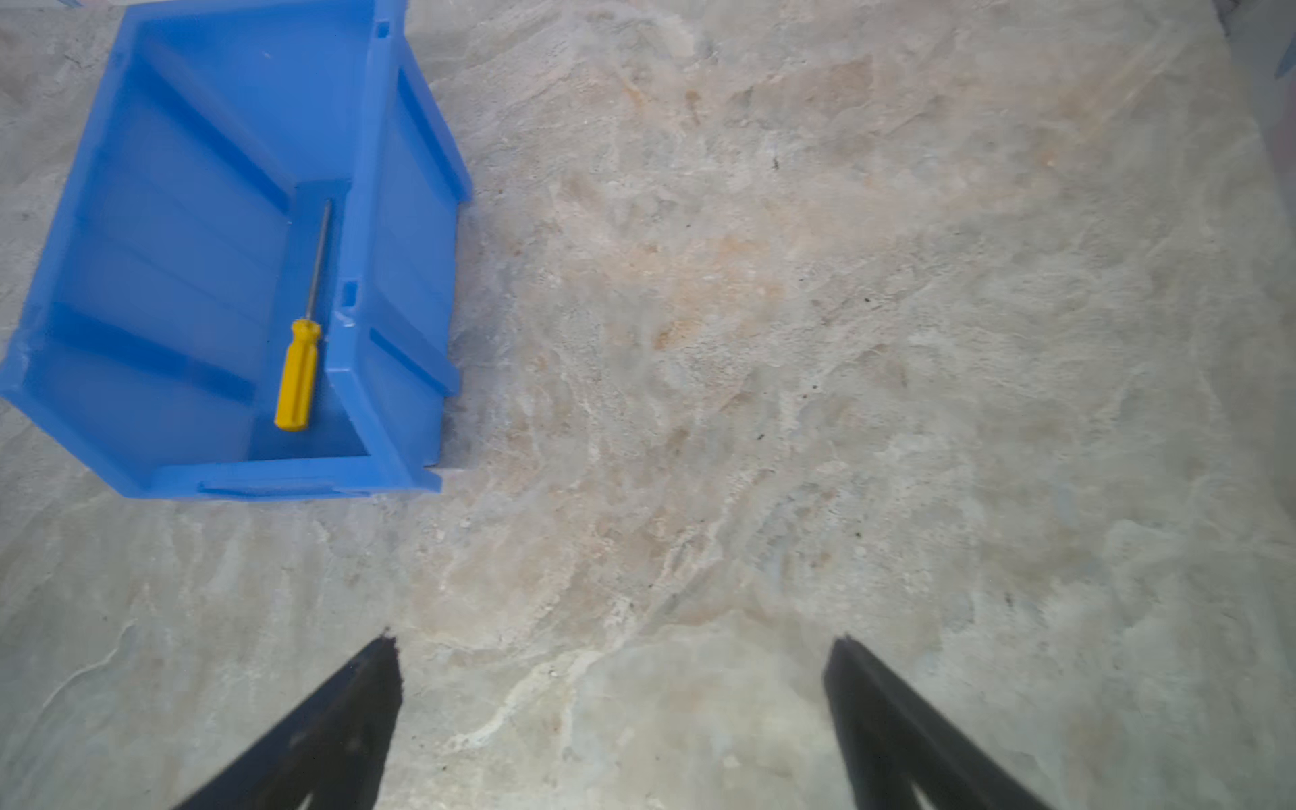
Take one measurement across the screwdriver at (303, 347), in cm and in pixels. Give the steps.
True size ≈ 15.7 cm
Endpoints: (290, 431), (327, 200)
Apparent size = √((327 - 290)² + (431 - 200)²) = 234 px
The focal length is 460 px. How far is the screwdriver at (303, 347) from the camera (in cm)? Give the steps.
Depth = focal length × true size / apparent size = 460 × 15.7 / 234 = 30.9 cm
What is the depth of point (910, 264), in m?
0.285
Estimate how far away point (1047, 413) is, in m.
0.254
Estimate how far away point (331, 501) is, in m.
0.276
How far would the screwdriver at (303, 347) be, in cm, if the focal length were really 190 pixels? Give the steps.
Depth = focal length × true size / apparent size = 190 × 15.7 / 234 = 12.7 cm
